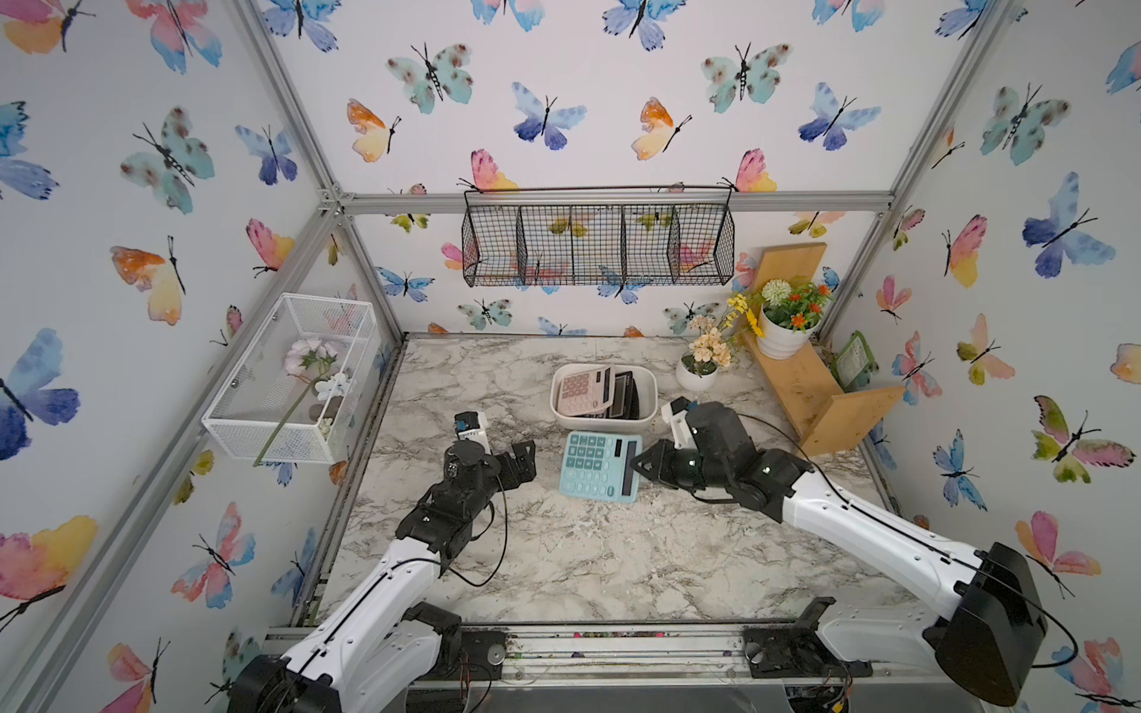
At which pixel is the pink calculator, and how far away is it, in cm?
(588, 391), 104.2 cm
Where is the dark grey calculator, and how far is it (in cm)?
(626, 401), 101.3 cm
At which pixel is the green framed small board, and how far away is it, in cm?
(855, 358), 112.9 cm
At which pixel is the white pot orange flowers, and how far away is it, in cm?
(788, 313), 100.5 cm
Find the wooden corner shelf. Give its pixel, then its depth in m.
(808, 391), 1.027 m
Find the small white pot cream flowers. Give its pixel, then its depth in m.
(699, 368), 1.090 m
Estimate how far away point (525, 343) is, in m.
1.234
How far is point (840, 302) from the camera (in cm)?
115.5
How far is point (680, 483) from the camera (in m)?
0.695
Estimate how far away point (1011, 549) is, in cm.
43.0
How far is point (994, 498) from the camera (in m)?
0.763
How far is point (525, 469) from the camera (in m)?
0.752
